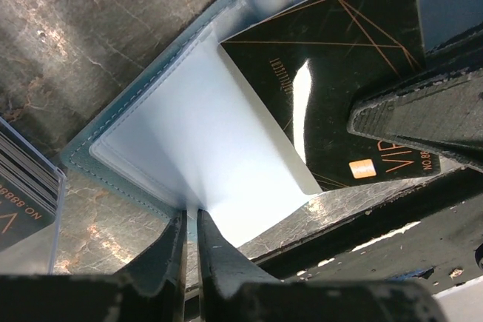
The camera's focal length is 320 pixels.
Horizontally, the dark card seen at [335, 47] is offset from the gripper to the right.
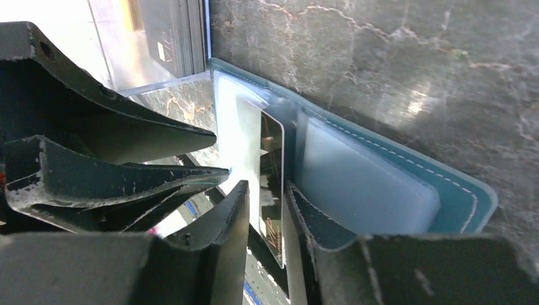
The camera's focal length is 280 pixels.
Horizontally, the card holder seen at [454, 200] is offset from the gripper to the right.
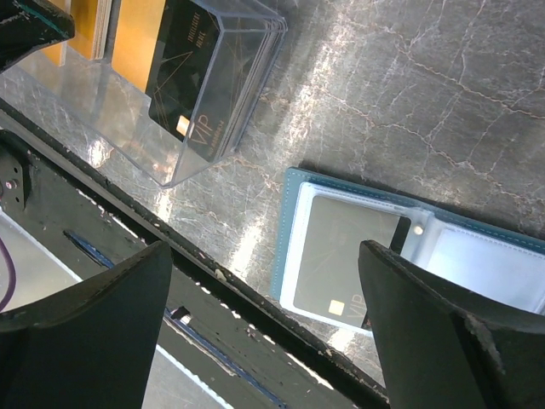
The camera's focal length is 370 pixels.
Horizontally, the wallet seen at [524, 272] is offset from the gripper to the right.
